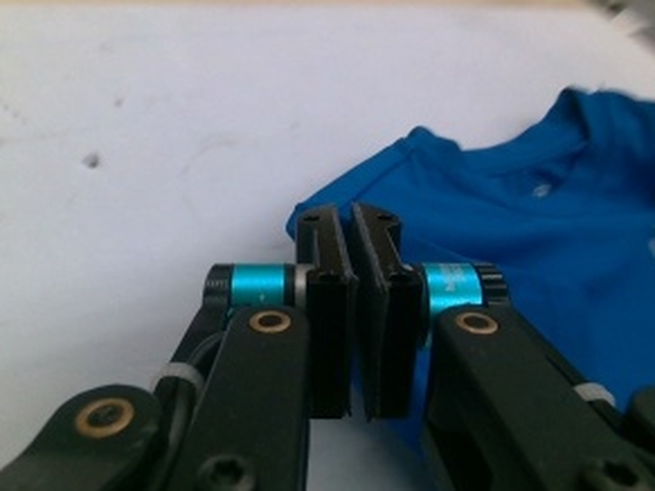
shirt in frame: Yes
